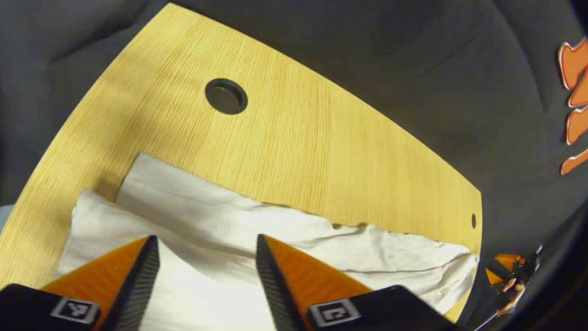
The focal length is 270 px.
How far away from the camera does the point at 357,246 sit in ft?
1.150

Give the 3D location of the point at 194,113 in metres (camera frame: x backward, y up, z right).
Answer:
(-0.279, 0.068, -0.114)

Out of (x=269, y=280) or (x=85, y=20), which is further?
(x=85, y=20)

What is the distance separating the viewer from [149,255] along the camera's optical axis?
0.377 ft

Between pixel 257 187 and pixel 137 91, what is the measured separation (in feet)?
0.621

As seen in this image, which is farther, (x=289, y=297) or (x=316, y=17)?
(x=316, y=17)

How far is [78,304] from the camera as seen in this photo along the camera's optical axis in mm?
56

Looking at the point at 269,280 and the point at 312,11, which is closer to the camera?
the point at 269,280

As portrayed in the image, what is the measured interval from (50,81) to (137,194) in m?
0.253

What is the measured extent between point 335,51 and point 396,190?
0.959ft

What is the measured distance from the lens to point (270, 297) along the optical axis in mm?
109

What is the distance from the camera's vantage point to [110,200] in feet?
0.641

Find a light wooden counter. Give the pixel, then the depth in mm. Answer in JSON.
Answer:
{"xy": [309, 148], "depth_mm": 365}

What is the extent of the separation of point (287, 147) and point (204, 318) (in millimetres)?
252

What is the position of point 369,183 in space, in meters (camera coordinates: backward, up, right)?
(-0.419, -0.036, 0.126)

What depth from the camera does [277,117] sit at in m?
0.352

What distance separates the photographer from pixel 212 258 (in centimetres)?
22.4

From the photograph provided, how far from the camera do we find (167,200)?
0.224m
